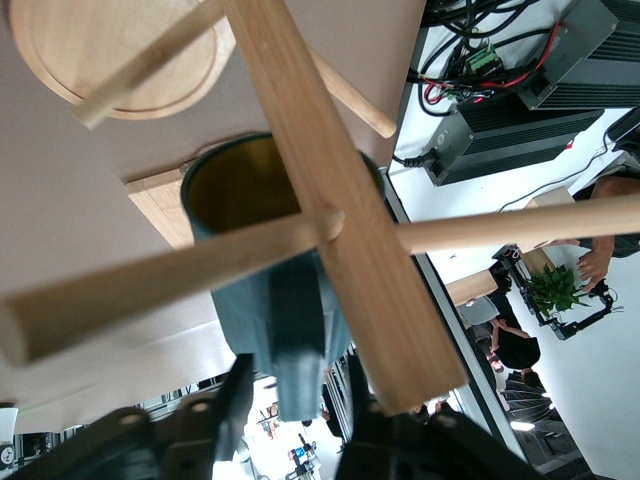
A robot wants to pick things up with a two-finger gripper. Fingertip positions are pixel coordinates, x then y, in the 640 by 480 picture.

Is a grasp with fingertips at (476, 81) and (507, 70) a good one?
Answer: No

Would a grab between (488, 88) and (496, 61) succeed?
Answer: Yes

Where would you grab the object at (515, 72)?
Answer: [[478, 106], [513, 47]]

